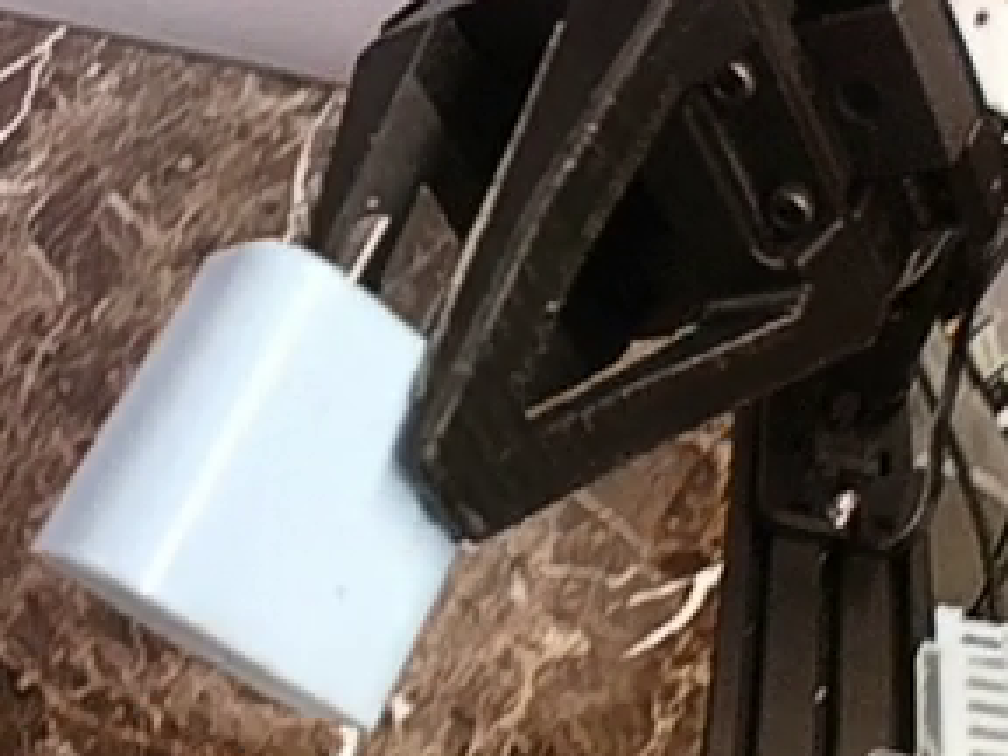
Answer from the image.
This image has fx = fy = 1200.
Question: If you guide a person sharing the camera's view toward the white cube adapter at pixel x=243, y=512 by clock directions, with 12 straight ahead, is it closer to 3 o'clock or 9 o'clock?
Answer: 9 o'clock

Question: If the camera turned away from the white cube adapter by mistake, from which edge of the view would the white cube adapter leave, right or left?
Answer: left

